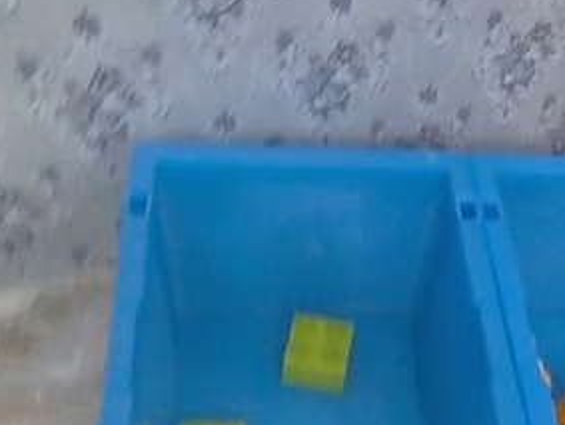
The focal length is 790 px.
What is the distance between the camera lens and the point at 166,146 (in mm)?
364

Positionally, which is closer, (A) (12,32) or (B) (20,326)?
(A) (12,32)

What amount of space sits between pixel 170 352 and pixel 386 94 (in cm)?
18.2

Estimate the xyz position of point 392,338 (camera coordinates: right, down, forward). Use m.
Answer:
(0.060, 0.069, 0.425)

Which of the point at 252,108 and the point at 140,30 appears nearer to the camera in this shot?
the point at 140,30

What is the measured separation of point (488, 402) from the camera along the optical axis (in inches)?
11.38

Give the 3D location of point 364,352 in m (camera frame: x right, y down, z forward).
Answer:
(0.044, 0.075, 0.419)

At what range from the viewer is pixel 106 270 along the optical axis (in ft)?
1.512

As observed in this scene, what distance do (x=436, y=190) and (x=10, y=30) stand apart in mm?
195

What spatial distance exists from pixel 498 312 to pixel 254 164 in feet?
0.415

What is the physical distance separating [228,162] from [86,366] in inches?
5.50

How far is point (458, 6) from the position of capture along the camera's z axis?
41.1 centimetres

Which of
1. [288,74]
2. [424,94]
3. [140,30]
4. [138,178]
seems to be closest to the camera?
[138,178]

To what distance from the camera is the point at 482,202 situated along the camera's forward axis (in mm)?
350

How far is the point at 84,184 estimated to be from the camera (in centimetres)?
43.2

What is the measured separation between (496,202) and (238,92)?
0.475 ft

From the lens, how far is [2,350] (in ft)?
1.389

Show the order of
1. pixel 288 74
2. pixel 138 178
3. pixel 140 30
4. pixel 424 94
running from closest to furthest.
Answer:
pixel 138 178 < pixel 140 30 < pixel 288 74 < pixel 424 94

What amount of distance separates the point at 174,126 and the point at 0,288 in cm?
13.1

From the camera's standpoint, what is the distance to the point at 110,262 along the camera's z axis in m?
0.477

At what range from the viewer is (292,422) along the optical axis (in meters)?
0.391

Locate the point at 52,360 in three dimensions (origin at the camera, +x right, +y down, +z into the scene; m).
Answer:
(-0.116, 0.077, 0.419)

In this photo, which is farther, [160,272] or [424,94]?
[424,94]
